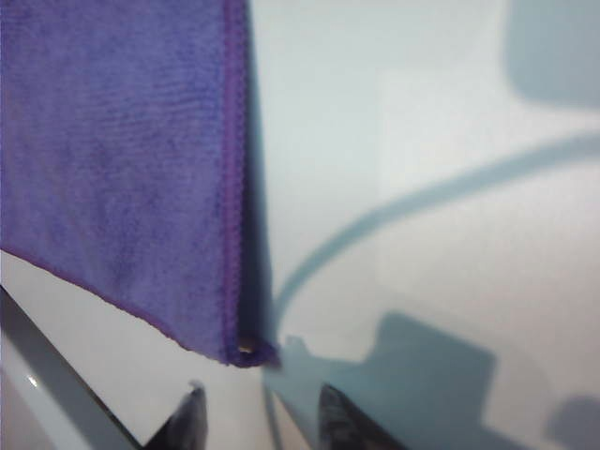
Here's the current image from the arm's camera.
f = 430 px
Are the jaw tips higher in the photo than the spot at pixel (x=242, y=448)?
Yes.
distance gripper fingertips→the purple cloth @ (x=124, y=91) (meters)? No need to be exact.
0.09 m.
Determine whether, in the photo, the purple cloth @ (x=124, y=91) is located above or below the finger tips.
Above.
